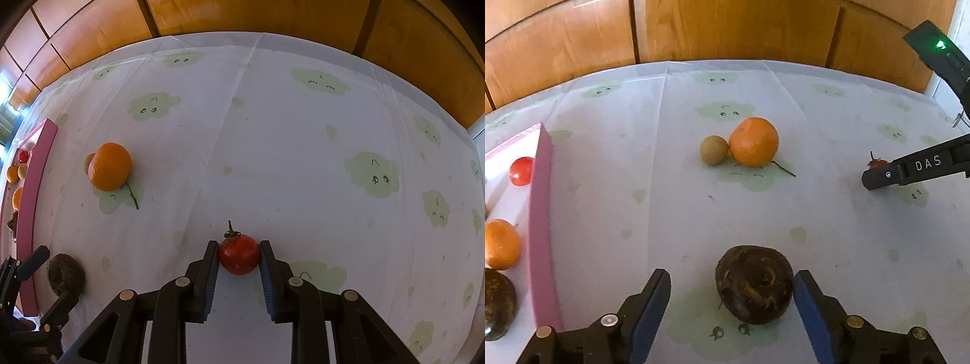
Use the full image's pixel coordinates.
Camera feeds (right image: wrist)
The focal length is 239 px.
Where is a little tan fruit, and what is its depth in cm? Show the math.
Location: (714, 150)
Edge pixels: (714, 135), (714, 166)
Size in pixels = 166 - 135 = 31 px
Real size ≈ 2.5 cm
Depth = focal length * real size / size in pixels = 239 * 2.5 / 31 = 19.3 cm
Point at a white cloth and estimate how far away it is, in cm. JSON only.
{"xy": [810, 219], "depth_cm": 16.9}
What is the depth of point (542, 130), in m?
0.167
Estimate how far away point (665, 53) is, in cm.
35.0
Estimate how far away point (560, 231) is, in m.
0.142
